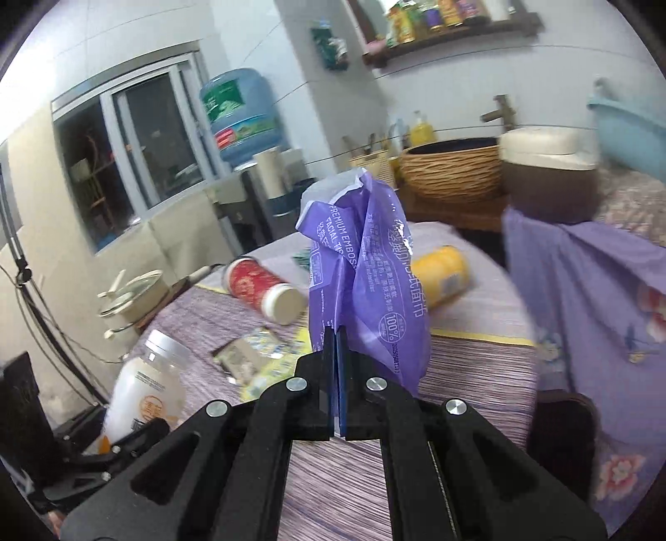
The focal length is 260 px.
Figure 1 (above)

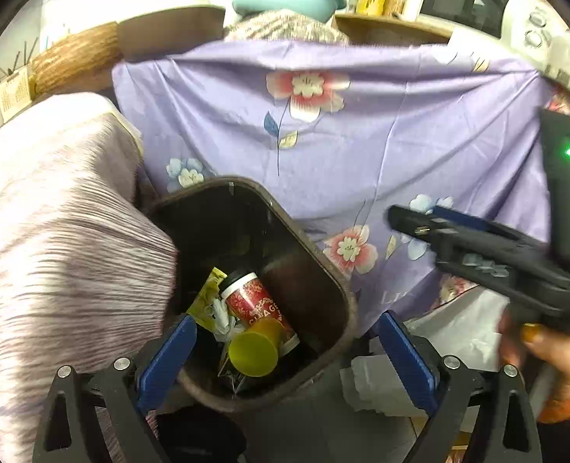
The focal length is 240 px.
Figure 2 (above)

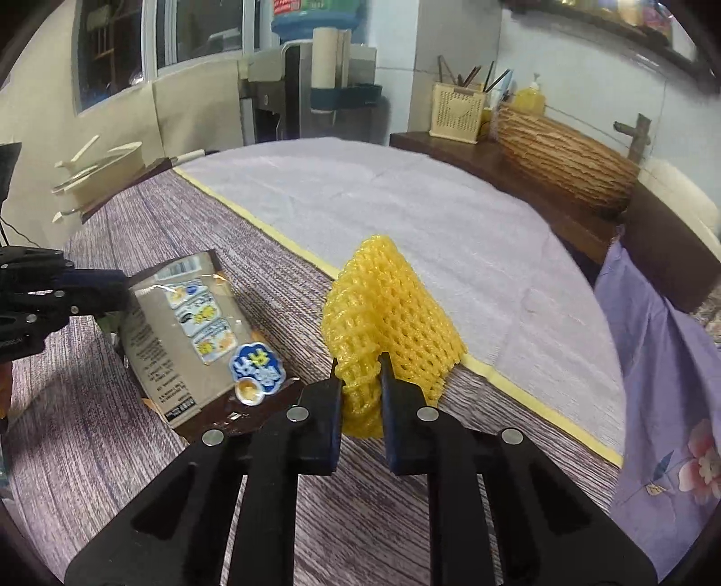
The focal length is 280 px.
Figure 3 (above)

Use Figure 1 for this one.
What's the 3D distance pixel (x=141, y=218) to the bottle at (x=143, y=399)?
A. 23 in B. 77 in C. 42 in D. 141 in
C
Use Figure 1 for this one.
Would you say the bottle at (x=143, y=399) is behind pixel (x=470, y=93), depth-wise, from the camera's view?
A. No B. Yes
A
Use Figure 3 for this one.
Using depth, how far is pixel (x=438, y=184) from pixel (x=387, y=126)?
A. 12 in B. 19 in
B
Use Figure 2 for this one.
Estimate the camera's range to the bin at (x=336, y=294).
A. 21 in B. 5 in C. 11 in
C
